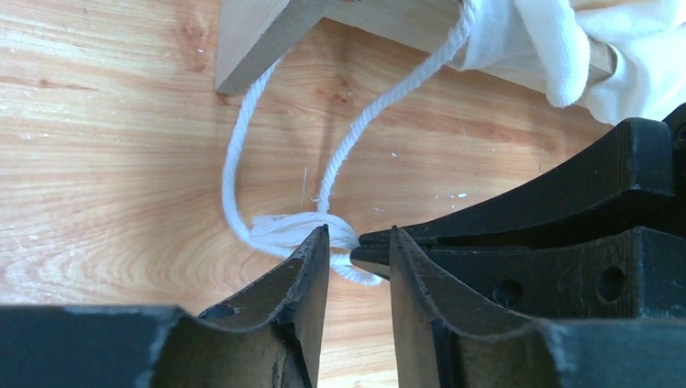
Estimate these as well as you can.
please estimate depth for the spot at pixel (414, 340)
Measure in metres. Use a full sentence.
In camera coordinates, the spot at pixel (414, 340) has a depth of 0.080m.
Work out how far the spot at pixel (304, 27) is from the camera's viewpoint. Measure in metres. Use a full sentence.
The camera is separated from the spot at pixel (304, 27) by 0.134m.
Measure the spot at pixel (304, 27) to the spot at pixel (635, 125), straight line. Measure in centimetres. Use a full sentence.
The spot at pixel (304, 27) and the spot at pixel (635, 125) are 10.2cm apart.
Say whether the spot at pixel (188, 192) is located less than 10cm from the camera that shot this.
no
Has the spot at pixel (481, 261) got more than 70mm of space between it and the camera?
yes
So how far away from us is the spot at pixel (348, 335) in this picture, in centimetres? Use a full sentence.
Seen from the camera, the spot at pixel (348, 335) lies at a depth of 24.6cm.
